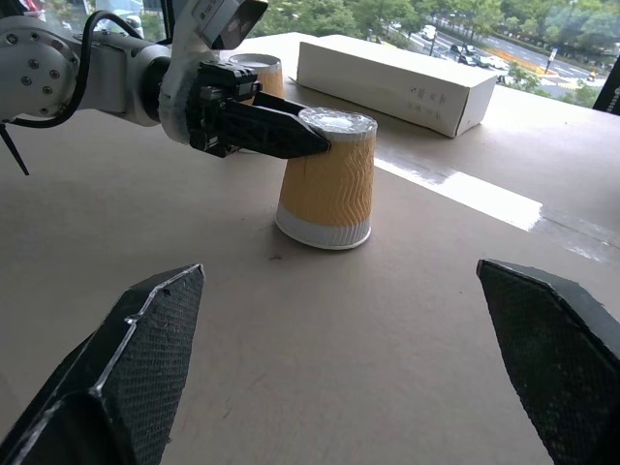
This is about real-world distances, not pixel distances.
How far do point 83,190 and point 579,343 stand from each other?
0.37 meters

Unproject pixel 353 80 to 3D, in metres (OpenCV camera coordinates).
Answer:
(0.067, -0.213, 0.535)

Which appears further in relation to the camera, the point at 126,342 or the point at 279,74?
the point at 279,74

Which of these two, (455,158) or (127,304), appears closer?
(127,304)

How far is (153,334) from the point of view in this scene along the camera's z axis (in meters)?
0.07

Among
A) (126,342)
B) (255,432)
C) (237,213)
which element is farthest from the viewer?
(237,213)

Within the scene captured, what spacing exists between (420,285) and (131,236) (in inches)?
8.36

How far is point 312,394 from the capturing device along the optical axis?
0.19m

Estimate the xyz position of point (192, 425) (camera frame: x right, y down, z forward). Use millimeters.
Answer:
(-52, 89, 175)

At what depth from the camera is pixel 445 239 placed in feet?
0.97

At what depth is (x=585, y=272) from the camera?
277 millimetres

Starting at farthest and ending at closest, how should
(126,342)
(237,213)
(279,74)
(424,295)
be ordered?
(279,74) > (237,213) > (424,295) > (126,342)

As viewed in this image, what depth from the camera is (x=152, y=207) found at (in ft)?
1.04

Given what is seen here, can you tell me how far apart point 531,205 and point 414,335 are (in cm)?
20.9

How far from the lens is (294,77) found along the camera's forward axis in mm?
625

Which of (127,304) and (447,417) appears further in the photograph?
(447,417)

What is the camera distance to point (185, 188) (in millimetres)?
344

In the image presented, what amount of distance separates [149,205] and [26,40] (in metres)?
0.14

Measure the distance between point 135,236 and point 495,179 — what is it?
0.34m

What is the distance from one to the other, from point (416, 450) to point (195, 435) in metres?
0.10

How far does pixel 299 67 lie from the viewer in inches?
23.16

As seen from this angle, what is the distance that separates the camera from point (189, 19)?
0.25 meters

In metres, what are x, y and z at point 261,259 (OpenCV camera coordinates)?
(-0.031, 0.019, 0.270)
